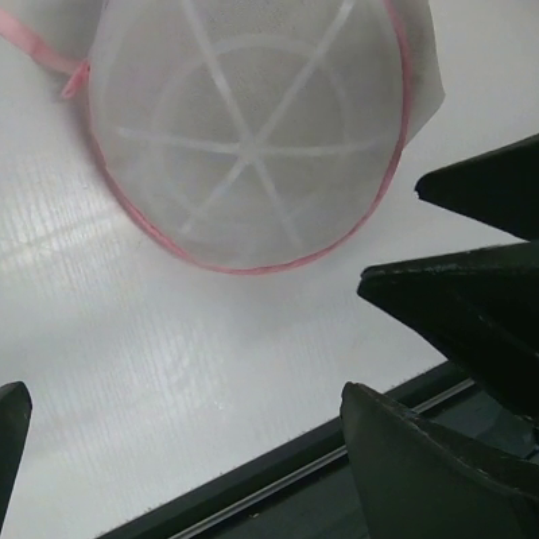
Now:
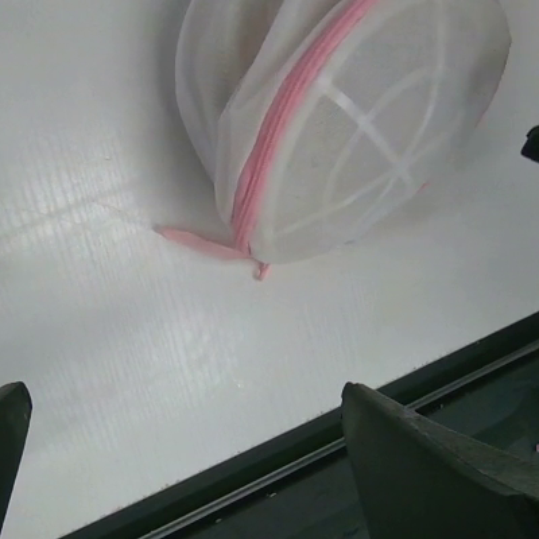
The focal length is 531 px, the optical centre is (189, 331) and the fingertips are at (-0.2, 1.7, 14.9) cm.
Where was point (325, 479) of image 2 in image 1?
[307, 498]
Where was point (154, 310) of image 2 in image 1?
[134, 335]
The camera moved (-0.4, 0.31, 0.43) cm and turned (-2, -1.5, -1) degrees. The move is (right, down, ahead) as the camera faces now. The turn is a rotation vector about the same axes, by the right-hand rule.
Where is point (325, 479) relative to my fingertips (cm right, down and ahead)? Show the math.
Same point in image 1: (307, 498)
Lens distortion: small
Corrected for the turn = (307, 498) rotated by (2, 1.5, 1) degrees = (318, 481)
Shift in x = 318 - 325 = -7 px, too small to triangulate
Depth: about 36.4 cm
Right of the camera = (x - centre x) * depth / focal length = (325 - 189) * 36.4 / 531 = 9.3 cm
Down from the camera = (y - centre y) * depth / focal length = (479 - 331) * 36.4 / 531 = 10.1 cm
Offset = (right, down, depth) - fingertips = (9.3, 10.1, 36.4) - (-0.2, 1.7, 14.9) = (9.5, 8.4, 21.5) cm
Between the fingers? no
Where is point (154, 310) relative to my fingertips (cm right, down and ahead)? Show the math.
Same point in image 1: (134, 335)
Lens distortion: small
Corrected for the turn = (134, 335) rotated by (2, 1.5, 1) degrees = (148, 316)
Shift in x = 148 - 154 = -6 px, too small to triangulate
Depth: about 29.5 cm
Right of the camera = (x - centre x) * depth / focal length = (154 - 189) * 29.5 / 531 = -1.9 cm
Down from the camera = (y - centre y) * depth / focal length = (310 - 331) * 29.5 / 531 = -1.2 cm
Offset = (right, down, depth) - fingertips = (-1.9, -1.2, 29.5) - (-0.2, 1.7, 14.9) = (-1.7, -2.9, 14.6) cm
Between the fingers? no
